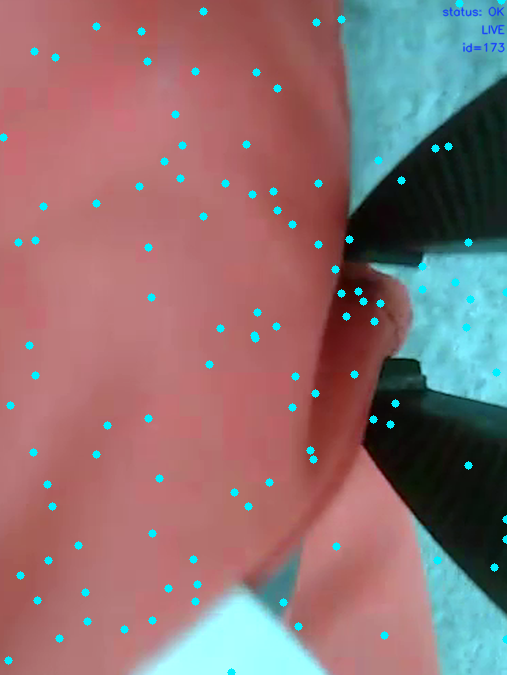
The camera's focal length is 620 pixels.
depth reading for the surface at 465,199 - 9.1 cm
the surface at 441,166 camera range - 9.6 cm
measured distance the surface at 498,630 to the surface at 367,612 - 5.6 cm
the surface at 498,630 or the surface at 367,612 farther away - the surface at 498,630
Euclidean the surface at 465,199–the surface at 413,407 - 3.7 cm
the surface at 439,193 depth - 9.6 cm
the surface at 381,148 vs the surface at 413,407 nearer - the surface at 413,407
